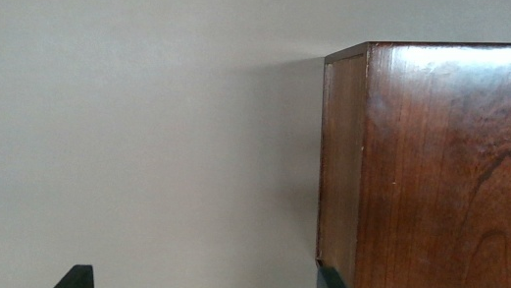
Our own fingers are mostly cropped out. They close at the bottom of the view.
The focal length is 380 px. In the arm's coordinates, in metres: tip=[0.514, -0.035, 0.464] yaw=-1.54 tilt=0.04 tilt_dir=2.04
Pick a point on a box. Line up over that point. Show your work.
Box: at (441, 189)
Spot straight below the gripper: (233, 150)
Gap right in the picture: about 0.235 m
Gap up in the picture: about -0.019 m
Picture right, in the arm's axes = (cos(yaw), sin(yaw)) = (cos(-1.54), sin(-1.54)) = (0.031, -1.000)
Picture up, in the arm's axes = (-sin(yaw), cos(yaw)) = (1.000, 0.031)
Move = gap right * picture right + gap up * picture up = 0.235 * (0.031, -1.000) + (-0.019) * (1.000, 0.031) = (-0.012, -0.236) m
Goal = tip + move = (0.514, -0.035) + (-0.012, -0.236) = (0.502, -0.271) m
Length of the move = sqrt((-0.012)^2 + (-0.236)^2) = 0.236 m
Lined up before moving (within 0.02 m)? 0.236 >= 0.02, so no
